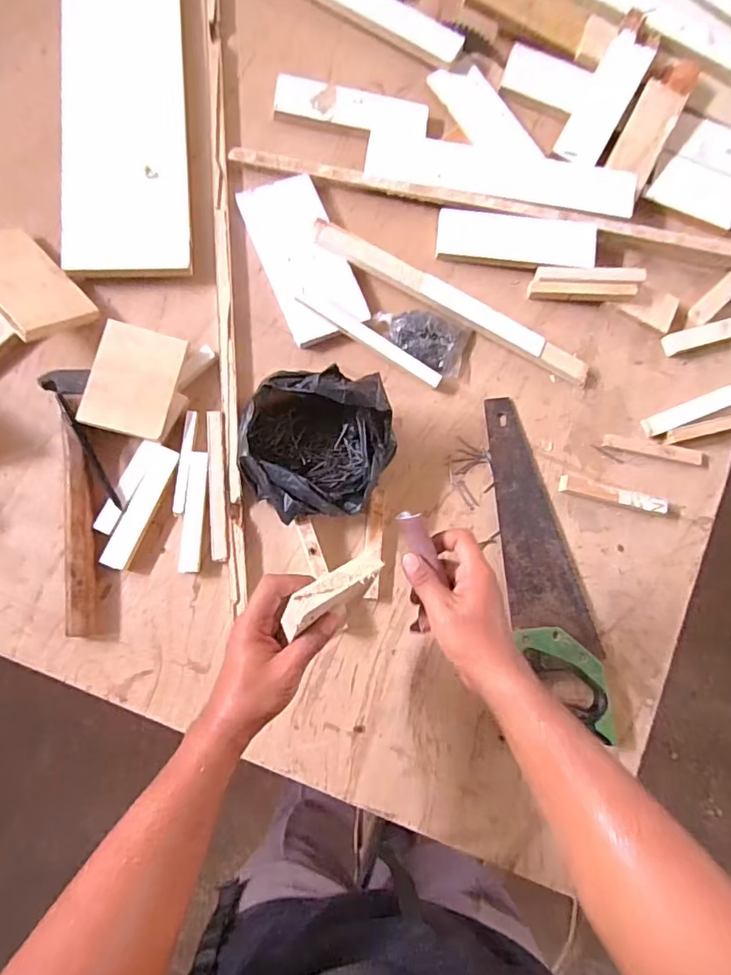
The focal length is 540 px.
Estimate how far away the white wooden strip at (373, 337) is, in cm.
69.0
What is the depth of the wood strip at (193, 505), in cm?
64.4
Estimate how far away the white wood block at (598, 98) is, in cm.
76.6
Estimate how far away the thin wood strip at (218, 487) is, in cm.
65.1
